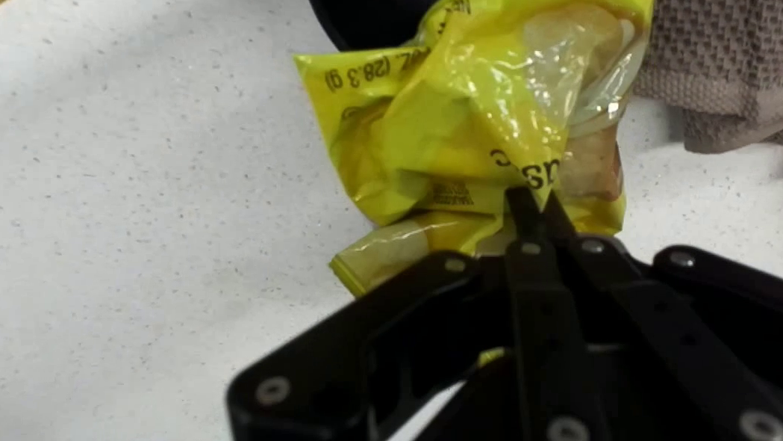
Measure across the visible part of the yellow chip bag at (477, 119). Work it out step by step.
Real size ≈ 9.3 cm
Opposite edges: (330, 157), (632, 80)
Apparent size = √((632 − 330)² + (157 − 80)²) = 312 px
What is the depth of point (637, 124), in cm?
30.3
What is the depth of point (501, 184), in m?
0.160
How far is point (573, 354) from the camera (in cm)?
8.7
